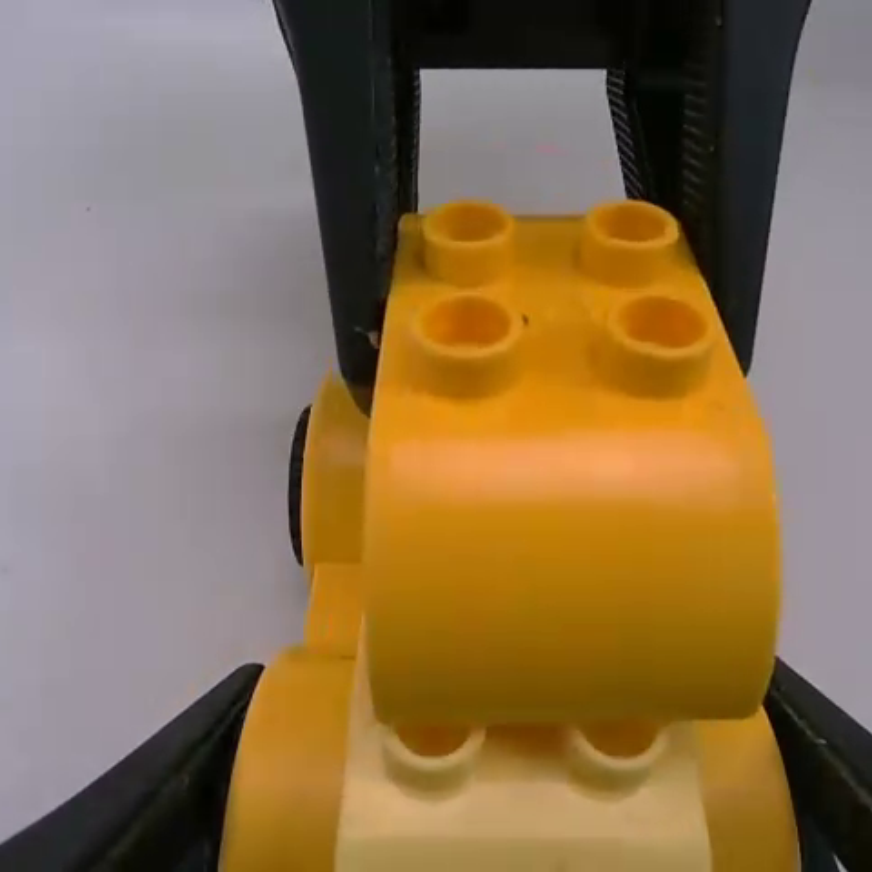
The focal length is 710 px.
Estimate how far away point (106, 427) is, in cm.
13.8
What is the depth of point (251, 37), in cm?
27.2
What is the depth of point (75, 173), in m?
0.199
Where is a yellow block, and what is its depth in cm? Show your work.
Pixel: (573, 564)
Edge pixels: (368, 464), (769, 460)
Size in the image = sqrt((769 - 368)^2 + (464 - 460)^2) = 401 px
True size ≈ 3.2 cm
Distance from the camera = focal length * true size / size in the image = 710 * 3.2 / 401 = 5.7 cm
